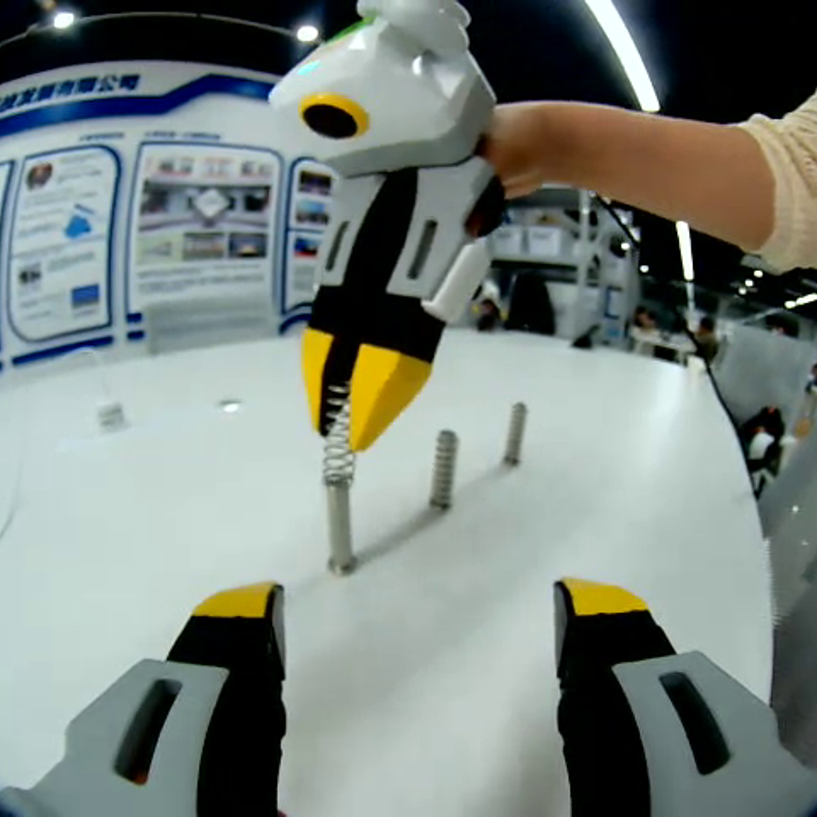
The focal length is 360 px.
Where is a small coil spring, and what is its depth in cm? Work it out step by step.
Pixel: (341, 460)
Edge pixels: (339, 385), (339, 484)
Apparent size = 484 - 385 = 99 px
Physical size ≈ 4.6 cm
Depth = focal length × physical size / apparent size = 360 × 4.6 / 99 = 16.7 cm
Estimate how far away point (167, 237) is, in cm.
146.3
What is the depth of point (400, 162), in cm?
12.2
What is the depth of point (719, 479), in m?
0.295
